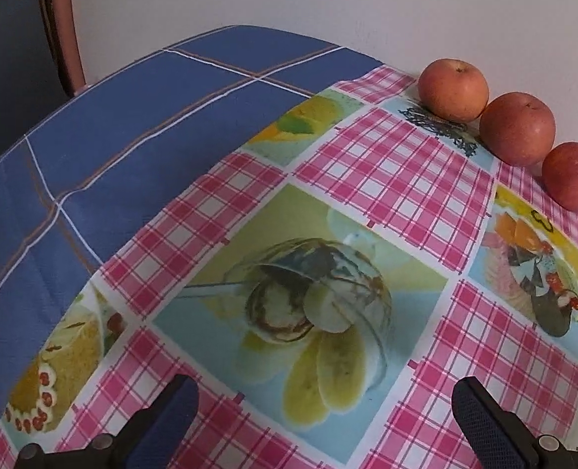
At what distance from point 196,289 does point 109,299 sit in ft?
0.171

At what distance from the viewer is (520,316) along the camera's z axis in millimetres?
141

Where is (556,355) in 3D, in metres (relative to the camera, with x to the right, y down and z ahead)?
(0.167, 0.068, 0.124)

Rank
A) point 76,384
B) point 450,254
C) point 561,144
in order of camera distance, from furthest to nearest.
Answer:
point 561,144 > point 450,254 > point 76,384

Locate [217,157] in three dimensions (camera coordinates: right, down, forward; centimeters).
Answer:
(-5.1, -5.5, 20.9)

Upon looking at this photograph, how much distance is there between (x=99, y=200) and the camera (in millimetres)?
185

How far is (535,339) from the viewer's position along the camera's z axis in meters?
0.132

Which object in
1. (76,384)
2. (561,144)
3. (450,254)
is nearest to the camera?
(76,384)

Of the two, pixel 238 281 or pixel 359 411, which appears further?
pixel 238 281

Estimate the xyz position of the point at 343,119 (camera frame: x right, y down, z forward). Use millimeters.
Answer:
(42, -95, 235)

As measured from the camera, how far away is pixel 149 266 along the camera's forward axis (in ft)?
0.514

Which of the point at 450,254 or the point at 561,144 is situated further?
the point at 561,144

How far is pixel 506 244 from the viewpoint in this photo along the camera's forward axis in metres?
0.170

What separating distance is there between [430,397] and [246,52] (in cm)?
39.9

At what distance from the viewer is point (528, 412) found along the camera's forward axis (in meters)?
0.108

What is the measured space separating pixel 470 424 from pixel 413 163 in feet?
0.594

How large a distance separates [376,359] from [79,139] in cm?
30.7

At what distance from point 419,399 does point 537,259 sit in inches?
5.56

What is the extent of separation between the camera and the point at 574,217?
208 millimetres

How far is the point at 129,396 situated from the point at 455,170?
26.0 centimetres

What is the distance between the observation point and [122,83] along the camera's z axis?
0.299 meters

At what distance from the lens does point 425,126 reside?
0.247 metres

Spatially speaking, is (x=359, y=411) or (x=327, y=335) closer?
(x=359, y=411)
